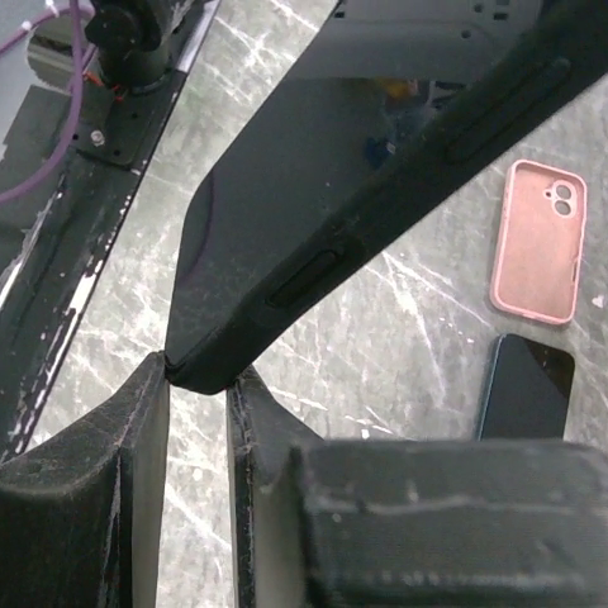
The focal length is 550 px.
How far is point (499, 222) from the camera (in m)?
0.516
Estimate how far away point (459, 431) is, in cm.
46.5
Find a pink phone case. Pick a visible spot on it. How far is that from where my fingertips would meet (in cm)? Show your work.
Where the fingertips would meet: at (201, 370), depth ≈ 14.9 cm
Pink phone case: at (542, 222), depth ≈ 51.7 cm
Ahead = object depth - fingertip depth = 51.7 - 14.9 = 36.8 cm
Right of the fingertips ≈ 30.9 cm
Down from the fingertips ≈ -9.4 cm
Distance = sqrt(ahead^2 + right^2 + down^2) = sqrt(36.8^2 + 30.9^2 + (-9.4)^2) = 49.0 cm
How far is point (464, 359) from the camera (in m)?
0.480
